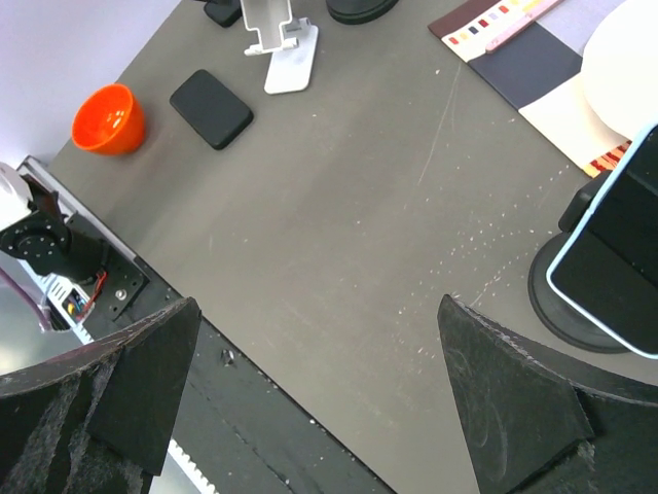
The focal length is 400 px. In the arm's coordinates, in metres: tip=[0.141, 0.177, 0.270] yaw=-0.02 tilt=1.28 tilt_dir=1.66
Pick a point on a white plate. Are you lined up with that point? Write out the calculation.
White plate: pixel (620, 57)
Going straight down, the gripper lands at: (413, 373)
Gap right in the image ≈ 0.226 m
Gap up in the image ≈ 0.282 m
Image right, in the arm's axes = (cos(yaw), sin(yaw)) = (cos(-0.02), sin(-0.02)) = (1.000, -0.020)
Image up, in the arm's axes = (-sin(yaw), cos(yaw)) = (0.020, 1.000)
Move = gap right × image right + gap up × image up = 0.226 × (1.000, -0.020) + 0.282 × (0.020, 1.000) = (0.232, 0.277) m
Target = tip + move = (0.141, 0.177) + (0.232, 0.277) = (0.373, 0.454) m
Length of the move = √(0.232² + 0.277²) = 0.361 m
Lined up (within 0.02 m)? 0.361 ≥ 0.02, so no
